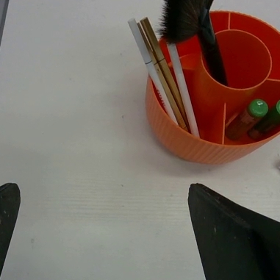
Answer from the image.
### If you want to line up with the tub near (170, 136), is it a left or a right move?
right

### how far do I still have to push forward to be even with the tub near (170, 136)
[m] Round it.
0.12 meters

